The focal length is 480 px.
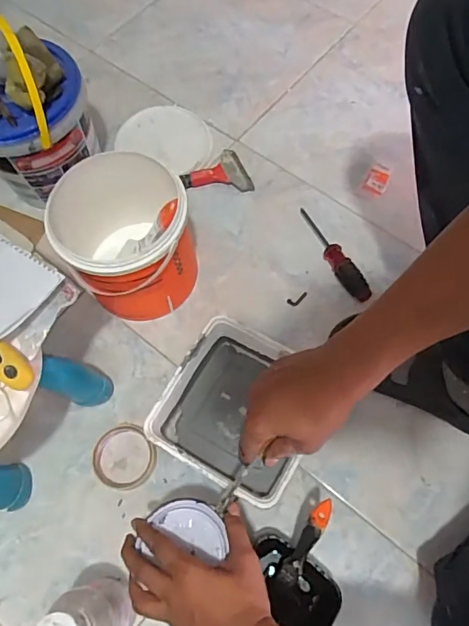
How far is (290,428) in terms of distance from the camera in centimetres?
42.6

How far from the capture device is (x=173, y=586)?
0.46m

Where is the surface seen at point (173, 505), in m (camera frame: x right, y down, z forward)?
(-0.067, 0.213, 0.532)

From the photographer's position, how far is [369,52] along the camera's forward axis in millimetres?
959

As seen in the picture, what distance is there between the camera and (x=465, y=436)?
2.180ft

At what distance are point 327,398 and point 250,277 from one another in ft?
1.30

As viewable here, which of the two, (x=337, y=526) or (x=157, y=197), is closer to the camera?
(x=337, y=526)

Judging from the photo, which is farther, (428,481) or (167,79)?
(167,79)

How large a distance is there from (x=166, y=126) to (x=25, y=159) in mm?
273

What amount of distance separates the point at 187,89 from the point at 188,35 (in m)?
0.16

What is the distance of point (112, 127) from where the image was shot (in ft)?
3.06

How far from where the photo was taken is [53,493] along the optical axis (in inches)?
26.10

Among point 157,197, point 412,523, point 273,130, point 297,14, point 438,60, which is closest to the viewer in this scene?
point 438,60

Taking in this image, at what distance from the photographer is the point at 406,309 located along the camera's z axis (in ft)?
1.26

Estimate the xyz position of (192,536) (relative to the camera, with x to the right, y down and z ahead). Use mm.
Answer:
(-45, 242, 519)

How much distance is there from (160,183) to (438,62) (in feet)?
1.36

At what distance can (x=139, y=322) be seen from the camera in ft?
2.48

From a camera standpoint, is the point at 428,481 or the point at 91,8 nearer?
the point at 428,481

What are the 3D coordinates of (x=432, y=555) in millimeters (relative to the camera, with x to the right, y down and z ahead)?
(253, 309, 614)

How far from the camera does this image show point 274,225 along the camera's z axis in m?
0.82

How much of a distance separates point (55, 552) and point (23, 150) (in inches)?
21.94

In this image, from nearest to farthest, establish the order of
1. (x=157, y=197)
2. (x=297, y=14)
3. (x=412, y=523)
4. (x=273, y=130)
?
(x=412, y=523) < (x=157, y=197) < (x=273, y=130) < (x=297, y=14)

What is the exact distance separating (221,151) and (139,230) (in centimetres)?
21.4
